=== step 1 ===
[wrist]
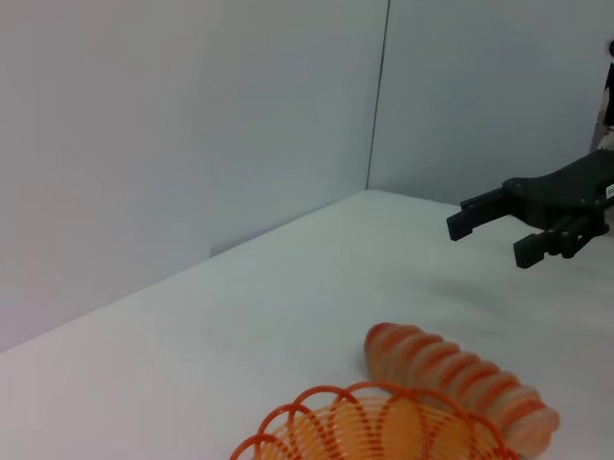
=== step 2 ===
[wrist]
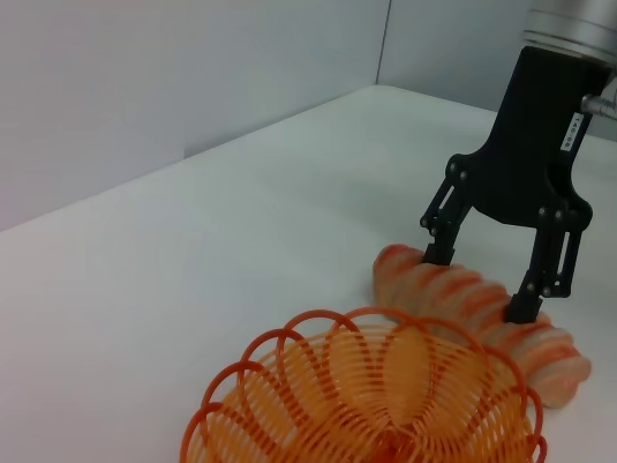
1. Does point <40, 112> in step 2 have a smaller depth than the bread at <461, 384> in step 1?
Nope
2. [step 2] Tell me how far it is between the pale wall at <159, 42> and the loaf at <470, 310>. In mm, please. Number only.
310
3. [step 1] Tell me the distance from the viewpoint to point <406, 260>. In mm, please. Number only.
636
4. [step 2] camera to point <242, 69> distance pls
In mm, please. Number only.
630
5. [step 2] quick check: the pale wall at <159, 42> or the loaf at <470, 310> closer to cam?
loaf
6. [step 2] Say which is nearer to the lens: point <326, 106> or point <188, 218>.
point <188, 218>
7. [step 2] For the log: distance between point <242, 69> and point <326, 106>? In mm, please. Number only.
170
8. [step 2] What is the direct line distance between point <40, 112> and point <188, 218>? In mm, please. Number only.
121
